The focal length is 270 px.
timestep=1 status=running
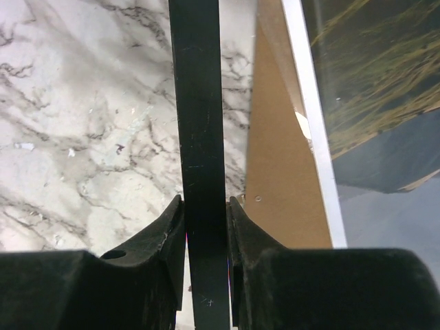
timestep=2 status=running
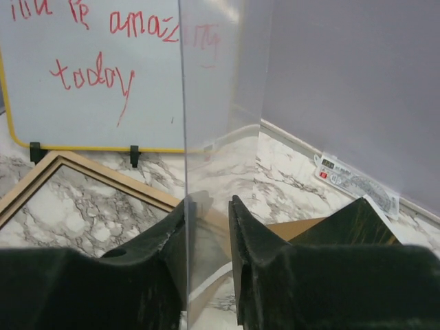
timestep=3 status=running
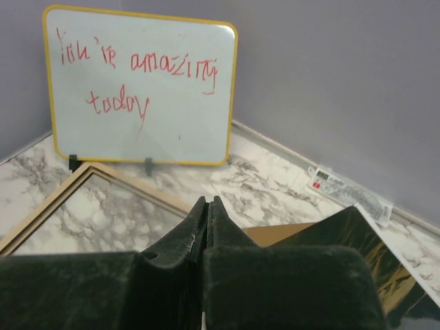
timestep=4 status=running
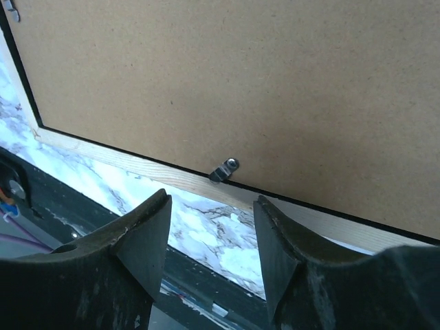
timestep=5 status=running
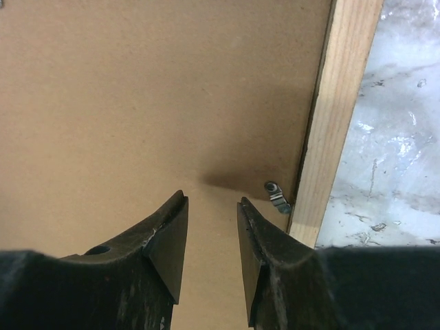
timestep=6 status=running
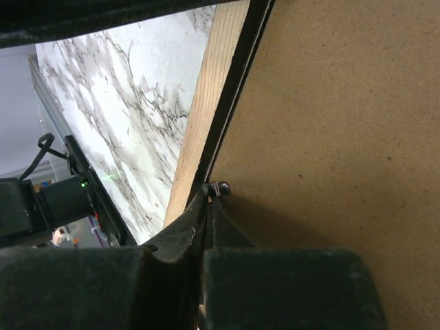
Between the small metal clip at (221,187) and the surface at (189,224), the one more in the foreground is the surface at (189,224).
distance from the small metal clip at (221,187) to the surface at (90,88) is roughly 22.1 cm
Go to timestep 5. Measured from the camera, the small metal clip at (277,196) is 15.6 cm away.
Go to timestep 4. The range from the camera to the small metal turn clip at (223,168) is 16.2 cm.
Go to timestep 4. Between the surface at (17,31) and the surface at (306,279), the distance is 24.9 cm.
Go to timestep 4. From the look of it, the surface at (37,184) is 34.0 cm from the camera.
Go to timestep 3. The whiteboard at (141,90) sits 51.8 cm from the camera.
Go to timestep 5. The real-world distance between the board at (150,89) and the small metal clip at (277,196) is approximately 9.2 cm.
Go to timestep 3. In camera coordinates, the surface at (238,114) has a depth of 67.5 cm.
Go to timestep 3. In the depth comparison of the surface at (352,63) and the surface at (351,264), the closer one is the surface at (351,264).
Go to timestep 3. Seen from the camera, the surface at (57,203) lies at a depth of 50.2 cm.
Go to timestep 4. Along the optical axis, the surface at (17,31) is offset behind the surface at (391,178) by 7.7 cm.
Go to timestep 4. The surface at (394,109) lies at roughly 10.5 cm from the camera.
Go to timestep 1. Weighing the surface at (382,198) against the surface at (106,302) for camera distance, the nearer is the surface at (106,302).
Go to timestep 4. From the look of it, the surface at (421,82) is 9.7 cm from the camera.
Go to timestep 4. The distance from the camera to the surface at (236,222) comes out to 19.8 cm.
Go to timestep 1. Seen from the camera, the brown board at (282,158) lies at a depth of 21.8 cm.
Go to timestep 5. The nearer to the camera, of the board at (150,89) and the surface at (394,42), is the surface at (394,42).
